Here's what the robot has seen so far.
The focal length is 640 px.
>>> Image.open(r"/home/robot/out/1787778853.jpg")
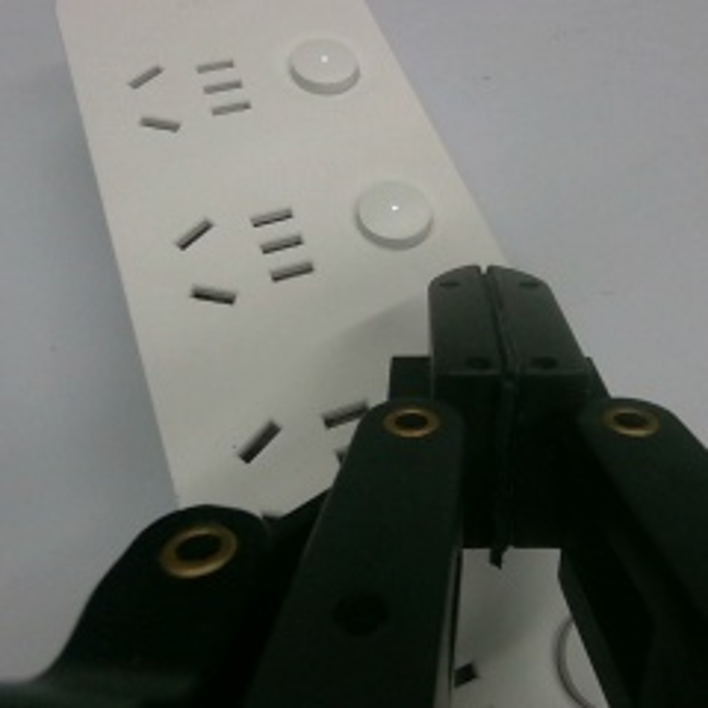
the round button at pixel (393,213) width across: 0.6 inches
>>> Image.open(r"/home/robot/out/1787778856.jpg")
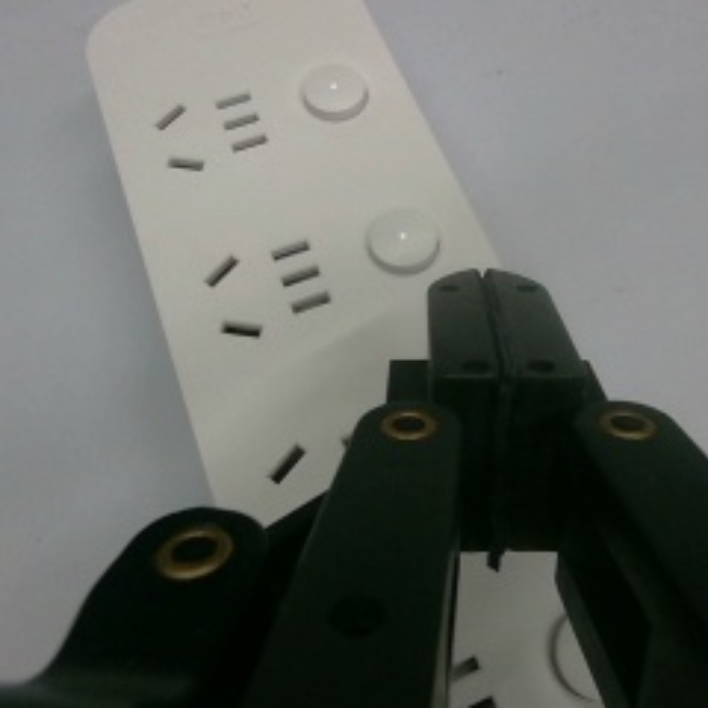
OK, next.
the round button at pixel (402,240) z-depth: 5.1 inches
